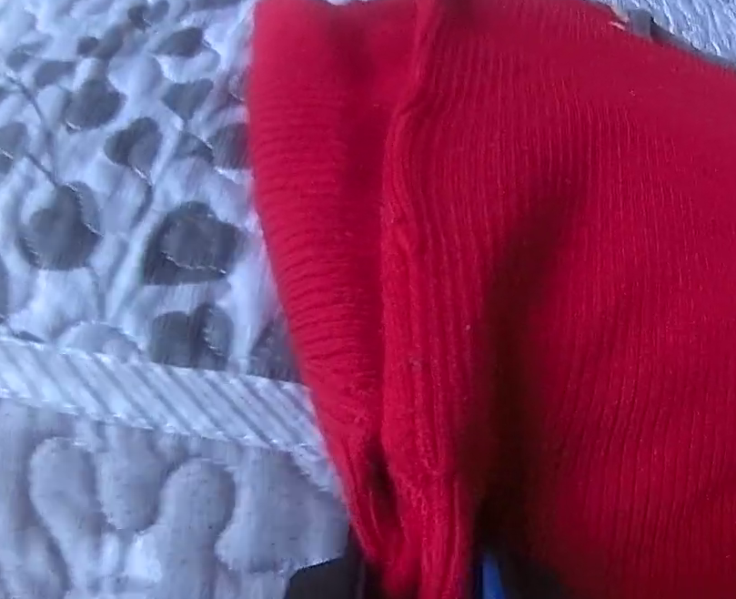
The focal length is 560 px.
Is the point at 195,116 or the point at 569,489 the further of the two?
the point at 195,116

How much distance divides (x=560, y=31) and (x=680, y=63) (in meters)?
0.065

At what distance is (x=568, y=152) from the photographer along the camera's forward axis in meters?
0.157

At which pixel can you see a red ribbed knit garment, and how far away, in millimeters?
(649, 322), 135 millimeters

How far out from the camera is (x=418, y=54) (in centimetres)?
16.9

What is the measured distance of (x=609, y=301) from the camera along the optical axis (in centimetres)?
13.7

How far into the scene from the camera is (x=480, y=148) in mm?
151

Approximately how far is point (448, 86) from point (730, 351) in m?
0.113

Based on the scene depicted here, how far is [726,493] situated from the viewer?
11.5 cm

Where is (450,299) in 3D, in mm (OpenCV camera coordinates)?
(18, 0, 126)

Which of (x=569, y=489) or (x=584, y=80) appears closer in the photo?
(x=569, y=489)

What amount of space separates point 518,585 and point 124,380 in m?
0.099

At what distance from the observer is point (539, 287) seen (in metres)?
0.136

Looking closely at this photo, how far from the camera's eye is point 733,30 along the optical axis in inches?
10.33

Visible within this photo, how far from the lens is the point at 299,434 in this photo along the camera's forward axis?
12.8 centimetres

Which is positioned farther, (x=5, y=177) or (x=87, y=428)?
(x=5, y=177)

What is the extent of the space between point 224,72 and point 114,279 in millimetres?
85

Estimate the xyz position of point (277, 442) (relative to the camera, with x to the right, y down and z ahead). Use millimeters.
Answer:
(-21, 32, 126)
